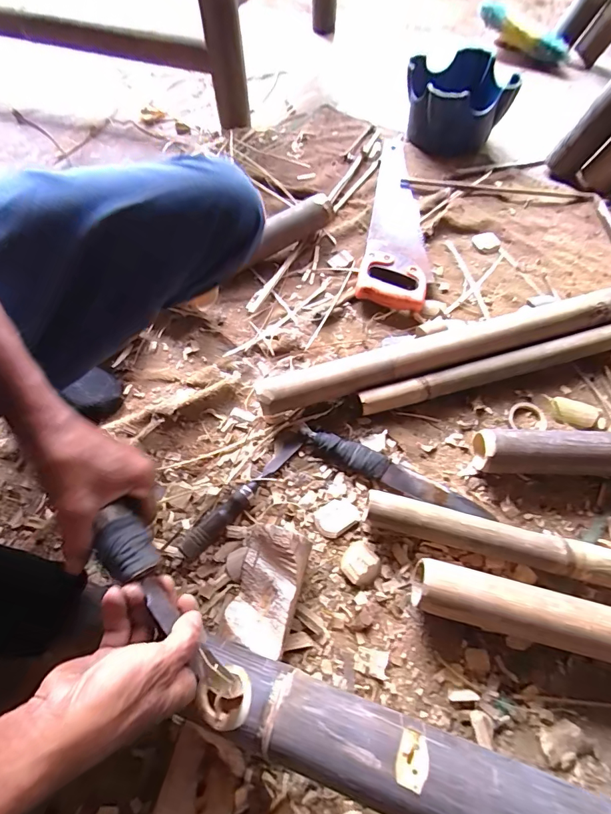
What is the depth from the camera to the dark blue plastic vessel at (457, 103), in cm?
85.3
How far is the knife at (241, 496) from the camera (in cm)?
54.7
